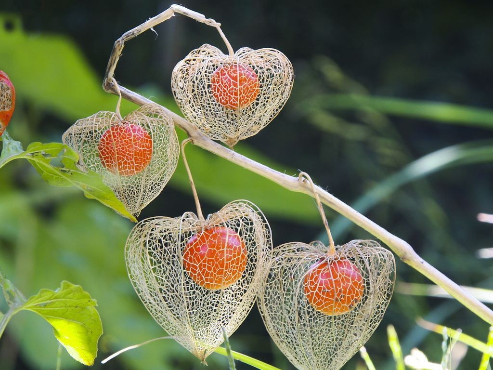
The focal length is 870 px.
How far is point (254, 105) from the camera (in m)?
0.23
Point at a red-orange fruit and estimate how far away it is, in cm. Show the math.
Location: (215, 257)
Edge pixels: (187, 272), (244, 243)
Size in pixels = √((244 − 187)² + (272 − 243)²) = 64 px
True size ≈ 1.6 cm
Depth = focal length × true size / size in pixels = 870 × 1.6 / 64 = 21.8 cm
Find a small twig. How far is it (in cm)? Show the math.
Location: (191, 179)
Edge pixels: (183, 140), (201, 219)
Size in pixels = √((201 − 183)² + (219 − 140)²) = 81 px
True size ≈ 2.1 cm
Depth = focal length × true size / size in pixels = 870 × 2.1 / 81 = 22.6 cm
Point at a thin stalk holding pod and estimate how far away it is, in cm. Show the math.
Location: (320, 210)
Edge pixels: (304, 172), (335, 252)
Size in pixels = √((335 − 304)² + (252 − 172)²) = 86 px
True size ≈ 2.2 cm
Depth = focal length × true size / size in pixels = 870 × 2.2 / 86 = 22.3 cm
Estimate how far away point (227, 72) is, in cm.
22.5
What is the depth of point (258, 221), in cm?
22.8
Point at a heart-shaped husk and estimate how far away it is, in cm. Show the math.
Location: (181, 289)
Edge pixels: (158, 322), (253, 205)
Size in pixels = √((253 − 158)² + (322 − 205)²) = 151 px
True size ≈ 4.0 cm
Depth = focal length × true size / size in pixels = 870 × 4.0 / 151 = 23.0 cm
